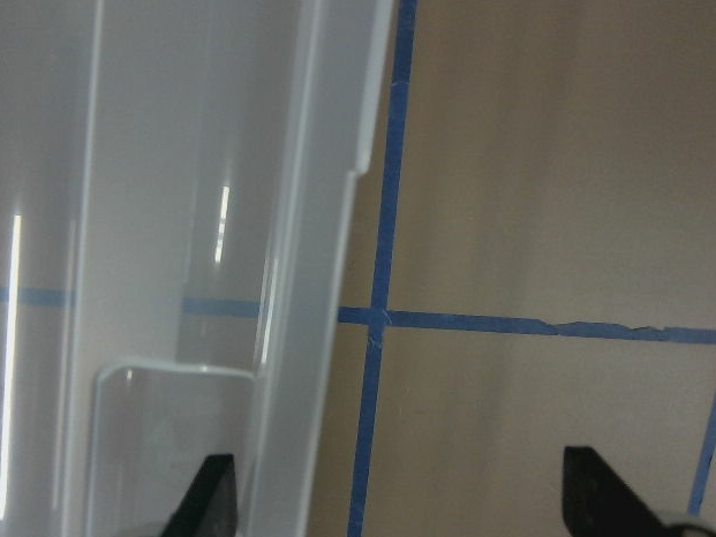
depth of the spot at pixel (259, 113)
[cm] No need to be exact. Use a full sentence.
The spot at pixel (259, 113) appears at a camera distance of 30 centimeters.
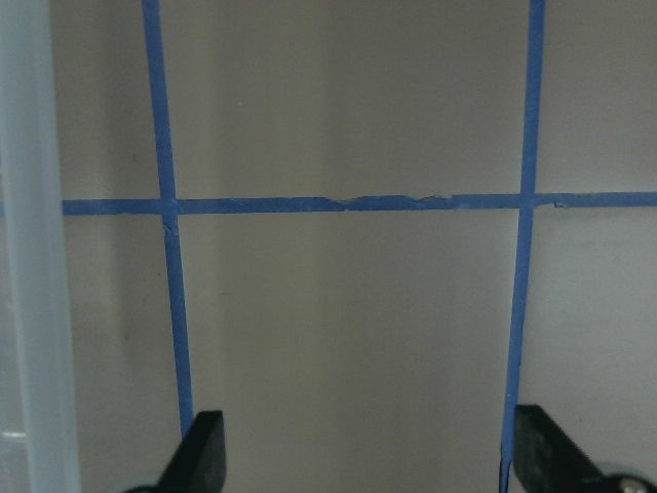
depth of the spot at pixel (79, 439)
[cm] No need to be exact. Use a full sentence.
The spot at pixel (79, 439) appears at a camera distance of 35 centimeters.
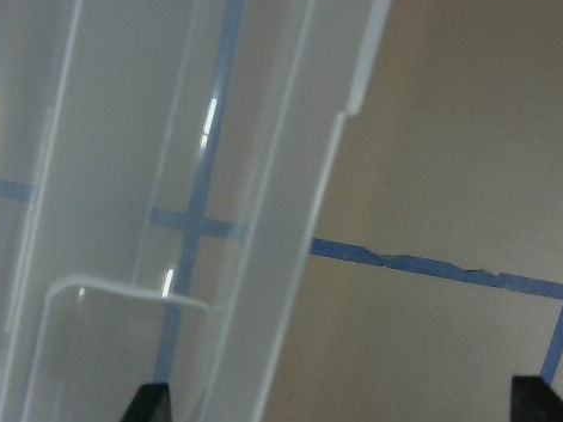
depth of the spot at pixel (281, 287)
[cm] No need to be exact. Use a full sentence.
The spot at pixel (281, 287) appears at a camera distance of 33 centimeters.
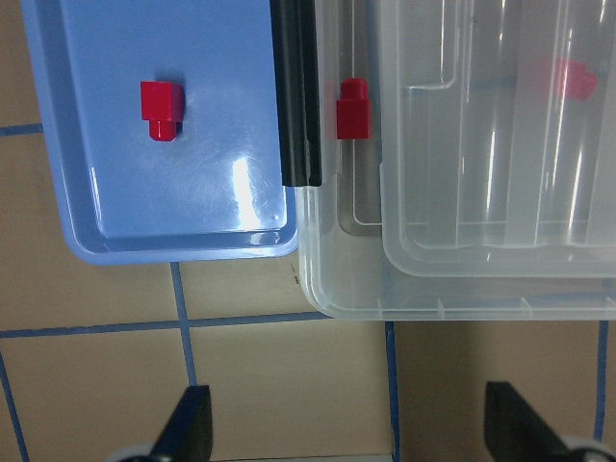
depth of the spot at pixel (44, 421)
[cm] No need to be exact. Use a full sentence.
The spot at pixel (44, 421) appears at a camera distance of 56 centimeters.
